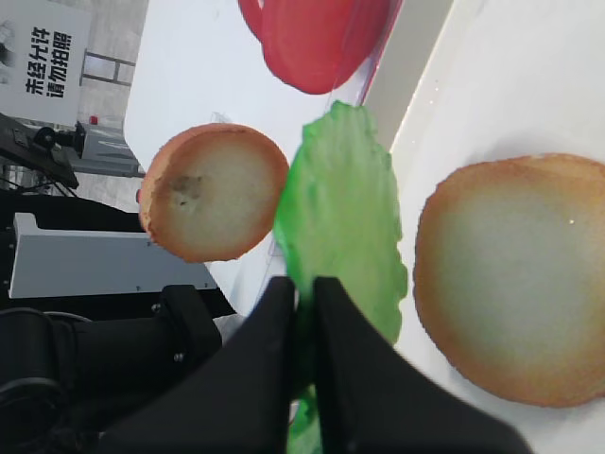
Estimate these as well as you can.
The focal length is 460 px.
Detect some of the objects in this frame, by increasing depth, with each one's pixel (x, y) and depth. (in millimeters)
round bread bun: [509, 269]; 178 mm
red plastic object: [313, 46]; 233 mm
round bread bun: [213, 192]; 281 mm
white sign: [43, 43]; 2180 mm

